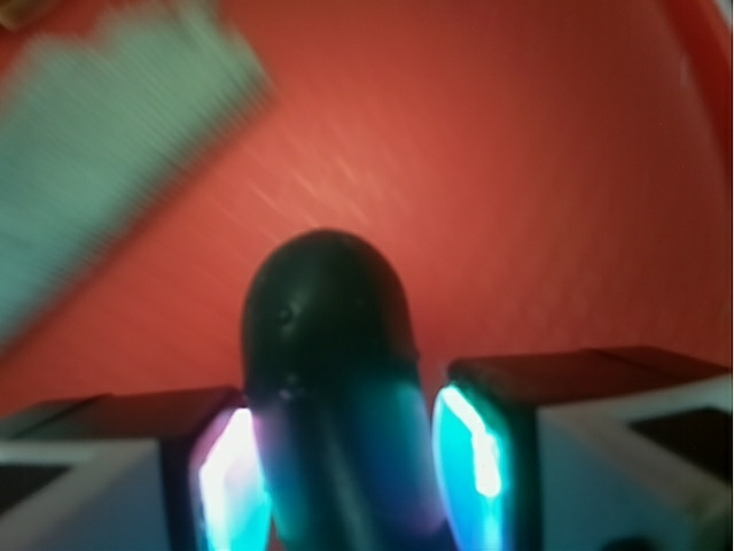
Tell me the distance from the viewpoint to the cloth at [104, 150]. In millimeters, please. 122 mm
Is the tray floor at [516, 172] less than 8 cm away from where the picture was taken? nope
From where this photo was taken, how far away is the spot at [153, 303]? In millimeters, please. 126 mm
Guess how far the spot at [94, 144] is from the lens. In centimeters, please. 12.2 cm
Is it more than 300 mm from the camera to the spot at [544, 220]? nope
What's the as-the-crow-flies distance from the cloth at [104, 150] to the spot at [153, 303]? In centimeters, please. 5.4 cm
